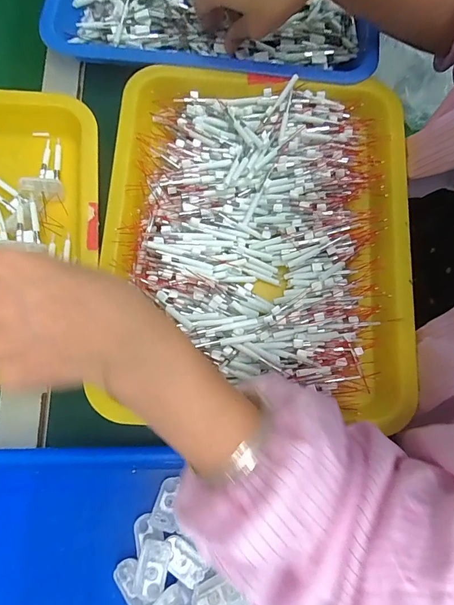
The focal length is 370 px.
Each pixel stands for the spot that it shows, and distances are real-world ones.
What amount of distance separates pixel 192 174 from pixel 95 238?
10.2 cm

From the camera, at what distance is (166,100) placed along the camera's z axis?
369 mm

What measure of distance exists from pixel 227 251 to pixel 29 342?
188 mm

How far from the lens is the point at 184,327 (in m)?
0.293

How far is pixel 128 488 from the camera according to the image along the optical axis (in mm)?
288

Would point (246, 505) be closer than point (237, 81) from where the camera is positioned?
Yes

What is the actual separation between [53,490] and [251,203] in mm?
297

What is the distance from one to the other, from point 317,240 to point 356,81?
168 millimetres

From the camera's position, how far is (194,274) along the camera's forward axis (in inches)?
12.28

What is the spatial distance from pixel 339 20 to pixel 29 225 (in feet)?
1.199

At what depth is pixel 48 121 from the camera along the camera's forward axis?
0.353m

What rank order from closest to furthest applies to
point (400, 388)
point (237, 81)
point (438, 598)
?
point (438, 598)
point (400, 388)
point (237, 81)

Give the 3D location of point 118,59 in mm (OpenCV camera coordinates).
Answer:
(-106, -236, 372)

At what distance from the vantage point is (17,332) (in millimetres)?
180

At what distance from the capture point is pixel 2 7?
0.676 metres

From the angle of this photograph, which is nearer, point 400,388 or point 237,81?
point 400,388

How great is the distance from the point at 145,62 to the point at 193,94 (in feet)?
0.175

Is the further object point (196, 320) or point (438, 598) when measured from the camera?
point (196, 320)

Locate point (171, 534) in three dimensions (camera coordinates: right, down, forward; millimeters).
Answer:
(-42, 176, 266)

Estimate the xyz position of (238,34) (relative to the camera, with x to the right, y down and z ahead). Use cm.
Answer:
(1.1, -25.9, 36.9)

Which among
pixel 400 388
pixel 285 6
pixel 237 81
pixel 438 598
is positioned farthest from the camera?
pixel 237 81

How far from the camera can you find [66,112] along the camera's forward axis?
1.143 feet

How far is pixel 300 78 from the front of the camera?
357mm
